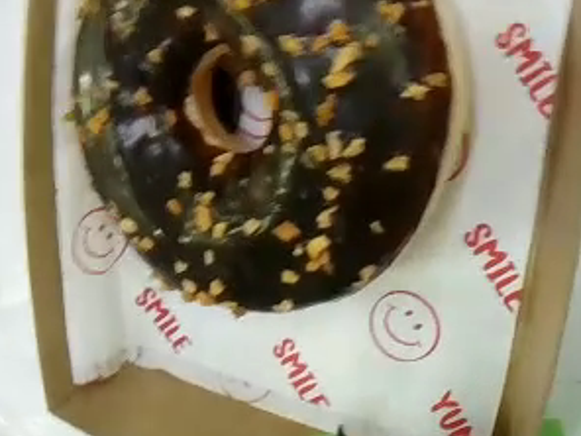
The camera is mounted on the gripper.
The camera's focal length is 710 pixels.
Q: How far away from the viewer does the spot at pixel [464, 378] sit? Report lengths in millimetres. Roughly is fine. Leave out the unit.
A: 159
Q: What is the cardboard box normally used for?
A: Holding and carrying food
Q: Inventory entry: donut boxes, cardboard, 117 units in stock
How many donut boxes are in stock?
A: There are 117 donut boxes in stock.
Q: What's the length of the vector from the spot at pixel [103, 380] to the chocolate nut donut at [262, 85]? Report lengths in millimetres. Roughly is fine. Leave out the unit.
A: 111
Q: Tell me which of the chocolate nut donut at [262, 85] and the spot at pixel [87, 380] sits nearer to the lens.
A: chocolate nut donut at [262, 85]
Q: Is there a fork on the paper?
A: No, there isn't.
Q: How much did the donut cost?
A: I can't tell the donut's price from the photo.
